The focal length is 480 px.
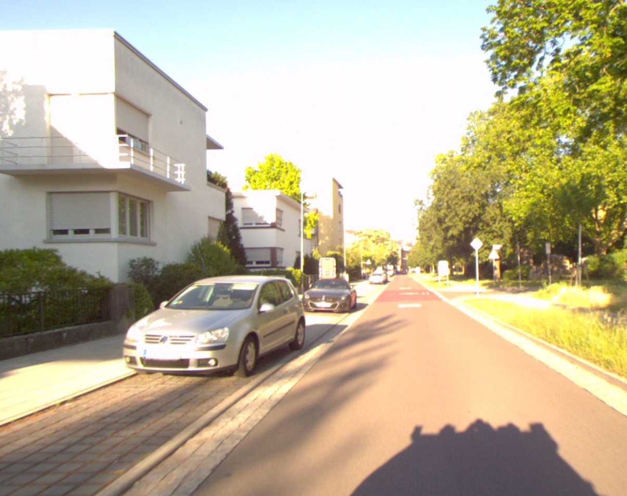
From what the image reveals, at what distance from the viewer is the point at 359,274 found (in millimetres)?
76096

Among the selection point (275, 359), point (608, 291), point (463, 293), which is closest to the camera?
point (275, 359)

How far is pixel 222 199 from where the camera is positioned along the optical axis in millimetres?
26740

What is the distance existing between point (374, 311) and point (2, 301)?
41.2 feet

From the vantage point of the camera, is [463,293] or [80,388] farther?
[463,293]

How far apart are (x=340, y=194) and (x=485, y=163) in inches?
1601

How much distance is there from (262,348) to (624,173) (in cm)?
3120

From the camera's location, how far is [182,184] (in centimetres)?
2035

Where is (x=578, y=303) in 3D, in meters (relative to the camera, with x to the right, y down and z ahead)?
(10.45, 2.16, 17.04)

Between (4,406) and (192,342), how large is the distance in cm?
226

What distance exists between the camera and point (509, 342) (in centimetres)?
1060

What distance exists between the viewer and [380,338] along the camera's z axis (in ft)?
37.9

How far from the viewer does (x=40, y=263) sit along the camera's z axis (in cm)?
1195

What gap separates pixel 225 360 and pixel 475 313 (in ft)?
43.1

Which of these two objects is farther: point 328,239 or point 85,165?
point 328,239

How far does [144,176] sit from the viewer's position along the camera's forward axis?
17259 millimetres

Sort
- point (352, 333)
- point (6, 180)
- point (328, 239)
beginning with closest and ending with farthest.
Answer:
1. point (352, 333)
2. point (6, 180)
3. point (328, 239)

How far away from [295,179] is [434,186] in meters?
20.2

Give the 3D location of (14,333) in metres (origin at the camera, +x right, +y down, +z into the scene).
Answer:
(-5.85, 1.76, 10.79)

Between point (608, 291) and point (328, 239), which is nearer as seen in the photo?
point (608, 291)

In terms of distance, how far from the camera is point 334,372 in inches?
312

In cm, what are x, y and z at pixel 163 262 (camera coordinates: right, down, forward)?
(-573, 62, 2042)

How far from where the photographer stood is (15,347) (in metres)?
9.09
